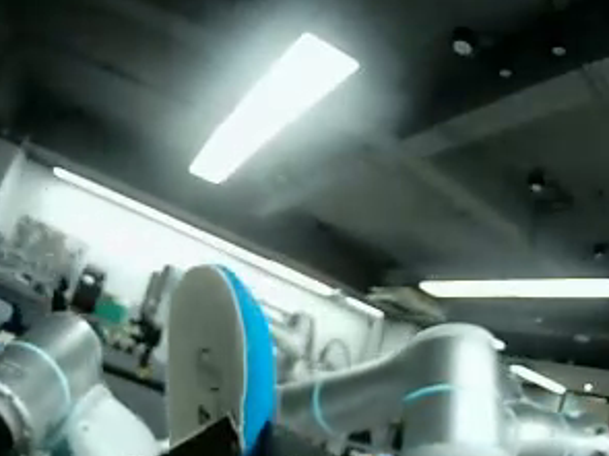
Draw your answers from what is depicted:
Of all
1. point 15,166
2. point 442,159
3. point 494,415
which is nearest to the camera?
point 494,415

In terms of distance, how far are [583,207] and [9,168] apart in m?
5.30

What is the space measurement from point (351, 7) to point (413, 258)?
2839 mm

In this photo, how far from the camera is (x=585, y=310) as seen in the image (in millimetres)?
4076

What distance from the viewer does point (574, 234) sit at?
3109 mm

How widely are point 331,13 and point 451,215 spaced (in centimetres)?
192.3

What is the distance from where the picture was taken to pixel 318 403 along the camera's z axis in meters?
0.55

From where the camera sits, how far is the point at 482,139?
8.651 ft

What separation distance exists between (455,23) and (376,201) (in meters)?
1.82

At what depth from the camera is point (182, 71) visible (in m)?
2.88

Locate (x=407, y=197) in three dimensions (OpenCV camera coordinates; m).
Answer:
(0.816, -0.250, 3.382)

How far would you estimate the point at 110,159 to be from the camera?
4.11m

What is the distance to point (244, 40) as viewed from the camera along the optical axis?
98.07 inches

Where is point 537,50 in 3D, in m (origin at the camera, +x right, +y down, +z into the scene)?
(1.178, -0.893, 1.824)

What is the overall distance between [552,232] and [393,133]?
1.63 meters

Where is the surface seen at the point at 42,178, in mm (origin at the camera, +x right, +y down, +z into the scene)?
(-2777, -591, 4060)

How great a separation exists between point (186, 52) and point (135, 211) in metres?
2.16

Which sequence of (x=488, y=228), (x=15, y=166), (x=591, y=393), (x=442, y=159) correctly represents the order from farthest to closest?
(x=591, y=393) > (x=15, y=166) > (x=488, y=228) > (x=442, y=159)

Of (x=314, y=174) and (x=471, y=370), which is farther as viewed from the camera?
(x=314, y=174)

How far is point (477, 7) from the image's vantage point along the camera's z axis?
1.83 meters

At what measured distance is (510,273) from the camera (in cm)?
392.3

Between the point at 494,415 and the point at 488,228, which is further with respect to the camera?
the point at 488,228

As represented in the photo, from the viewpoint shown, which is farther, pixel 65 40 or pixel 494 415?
pixel 65 40
